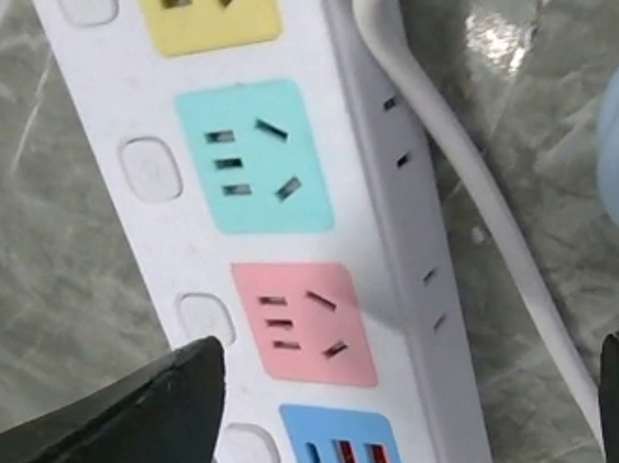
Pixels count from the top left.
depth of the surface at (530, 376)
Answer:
18.9 centimeters
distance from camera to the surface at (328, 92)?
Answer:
15.0 centimeters
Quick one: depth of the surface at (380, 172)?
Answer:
15.6 centimeters
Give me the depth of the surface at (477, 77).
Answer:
16.2 centimeters
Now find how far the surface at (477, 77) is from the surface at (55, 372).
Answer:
22.1 centimeters
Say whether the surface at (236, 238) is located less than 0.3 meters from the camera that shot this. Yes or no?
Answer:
yes
